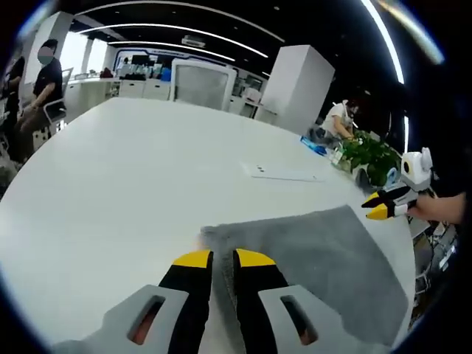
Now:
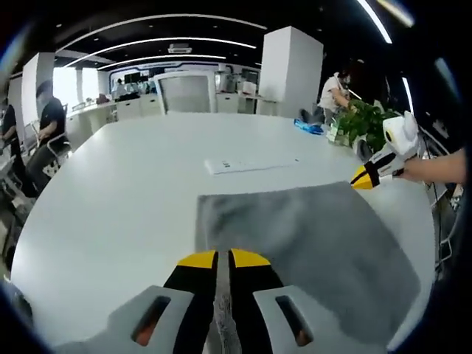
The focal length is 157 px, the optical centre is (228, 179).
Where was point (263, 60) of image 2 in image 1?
[273, 72]
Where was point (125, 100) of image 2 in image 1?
[129, 80]
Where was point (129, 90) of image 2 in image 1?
[134, 71]
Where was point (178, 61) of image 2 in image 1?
[187, 53]
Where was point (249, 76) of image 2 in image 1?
[253, 83]
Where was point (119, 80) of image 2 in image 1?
[126, 59]
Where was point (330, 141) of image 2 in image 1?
[332, 164]
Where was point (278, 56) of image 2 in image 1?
[288, 70]
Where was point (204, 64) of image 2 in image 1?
[212, 62]
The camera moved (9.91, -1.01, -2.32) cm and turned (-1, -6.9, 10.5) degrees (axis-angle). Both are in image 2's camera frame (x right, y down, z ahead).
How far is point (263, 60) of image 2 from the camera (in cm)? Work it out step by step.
In image 1: (273, 72)
Lens distortion: too large to triangulate
Depth ≈ 307.9 cm
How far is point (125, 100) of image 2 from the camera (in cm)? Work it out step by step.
In image 1: (129, 80)
Lens distortion: too large to triangulate
Depth ≈ 183.5 cm
